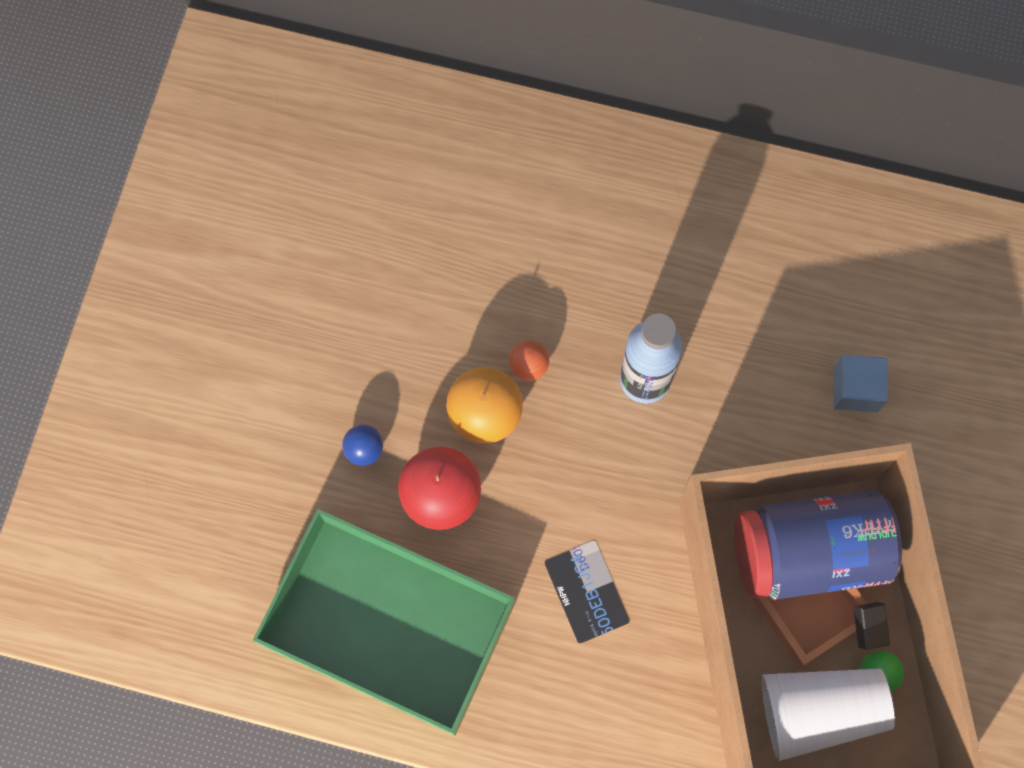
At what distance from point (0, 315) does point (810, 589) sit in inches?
62.15

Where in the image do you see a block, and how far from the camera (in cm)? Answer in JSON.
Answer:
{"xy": [860, 383], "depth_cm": 149.1}

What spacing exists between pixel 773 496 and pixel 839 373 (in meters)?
0.136

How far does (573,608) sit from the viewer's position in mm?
1477

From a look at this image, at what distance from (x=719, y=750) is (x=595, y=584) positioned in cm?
19.1

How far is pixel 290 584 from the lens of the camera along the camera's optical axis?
146.8 cm

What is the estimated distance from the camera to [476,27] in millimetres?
1568

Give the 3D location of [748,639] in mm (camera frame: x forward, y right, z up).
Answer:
(1465, 223, -241)

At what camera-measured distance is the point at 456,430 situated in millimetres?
1495

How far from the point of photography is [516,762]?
1.439 meters

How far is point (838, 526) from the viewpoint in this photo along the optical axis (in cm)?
138.0

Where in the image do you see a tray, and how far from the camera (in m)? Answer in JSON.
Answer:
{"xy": [385, 621], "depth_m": 1.472}

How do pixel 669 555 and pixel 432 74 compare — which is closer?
pixel 669 555

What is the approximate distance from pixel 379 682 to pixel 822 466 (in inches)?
18.01

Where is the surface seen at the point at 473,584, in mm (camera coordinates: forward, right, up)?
(1449, -36, -187)

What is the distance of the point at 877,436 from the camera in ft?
4.993

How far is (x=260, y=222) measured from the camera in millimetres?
1588

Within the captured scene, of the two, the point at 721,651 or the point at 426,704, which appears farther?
the point at 426,704
